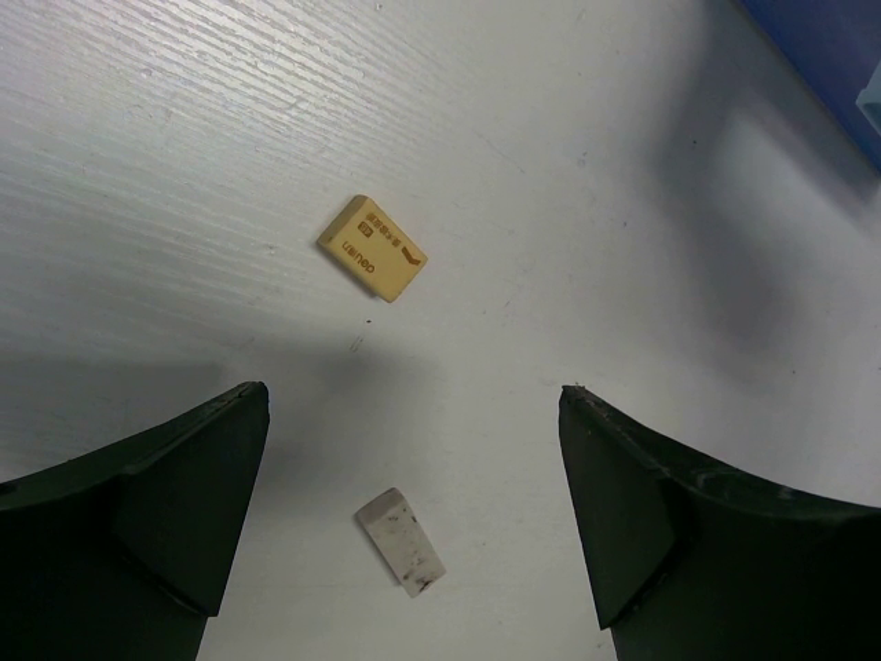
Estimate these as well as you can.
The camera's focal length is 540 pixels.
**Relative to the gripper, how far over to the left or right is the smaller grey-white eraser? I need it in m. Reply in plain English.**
Approximately 0.013 m to the left.

